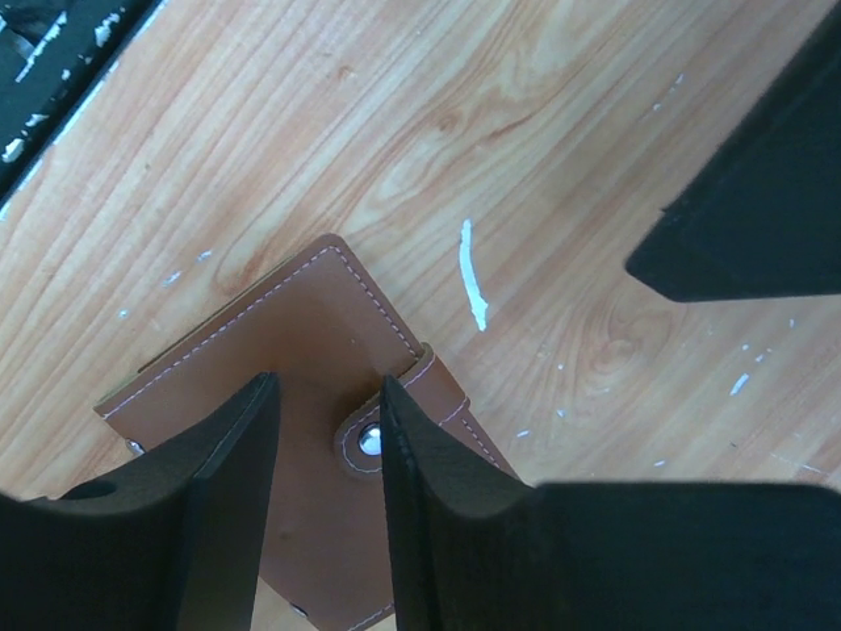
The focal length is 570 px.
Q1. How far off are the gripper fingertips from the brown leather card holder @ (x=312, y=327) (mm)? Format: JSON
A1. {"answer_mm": 16}

